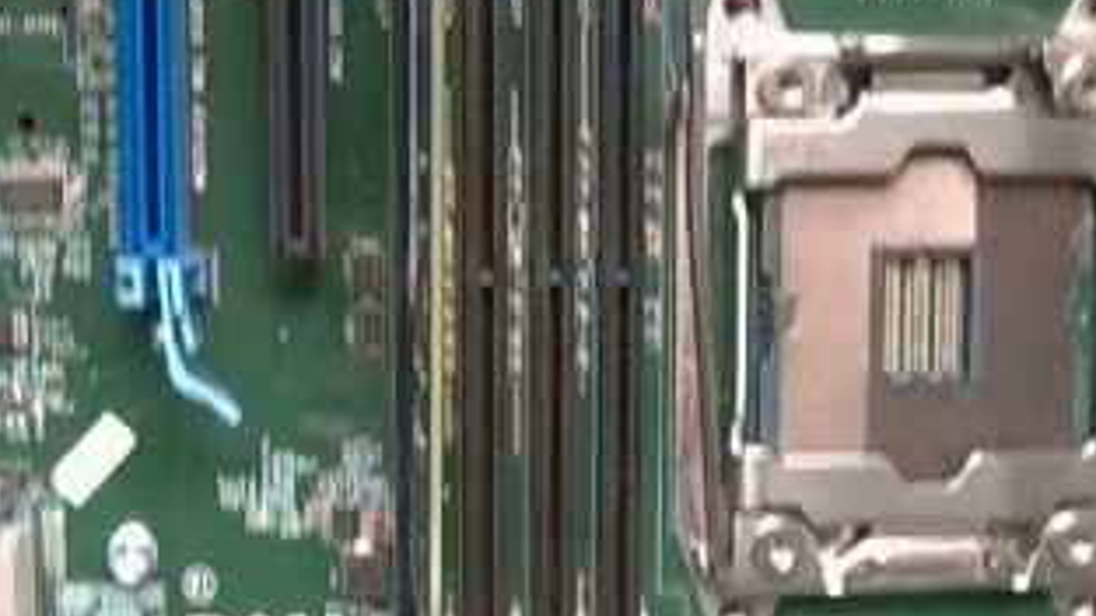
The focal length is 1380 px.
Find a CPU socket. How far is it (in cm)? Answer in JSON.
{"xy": [929, 215], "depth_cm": 21.0}
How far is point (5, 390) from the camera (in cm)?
21.0
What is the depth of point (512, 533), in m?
0.21
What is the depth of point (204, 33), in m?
0.21
